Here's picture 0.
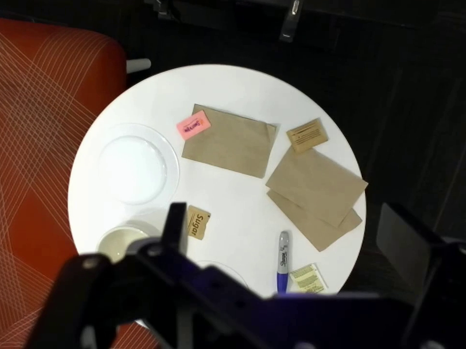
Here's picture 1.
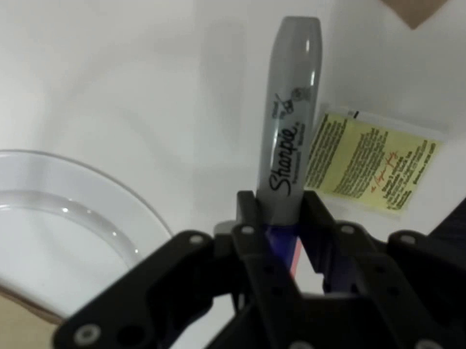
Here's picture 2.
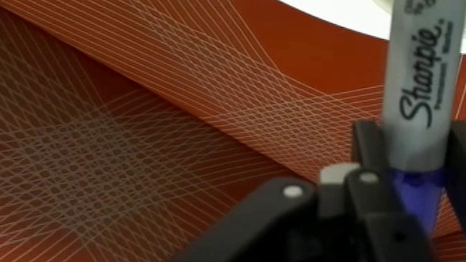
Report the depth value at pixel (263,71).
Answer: 74.8 centimetres
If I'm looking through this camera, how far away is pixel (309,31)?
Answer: 66.8 centimetres
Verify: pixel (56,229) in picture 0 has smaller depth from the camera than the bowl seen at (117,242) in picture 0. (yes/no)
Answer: no
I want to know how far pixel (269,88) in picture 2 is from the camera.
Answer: 77.7 centimetres
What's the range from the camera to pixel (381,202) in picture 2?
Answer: 11.5 centimetres
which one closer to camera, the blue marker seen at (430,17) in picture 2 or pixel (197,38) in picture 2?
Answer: the blue marker seen at (430,17) in picture 2
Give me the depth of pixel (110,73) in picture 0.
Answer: 95.3 centimetres
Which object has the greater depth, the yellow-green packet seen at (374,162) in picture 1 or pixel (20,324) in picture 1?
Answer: pixel (20,324) in picture 1
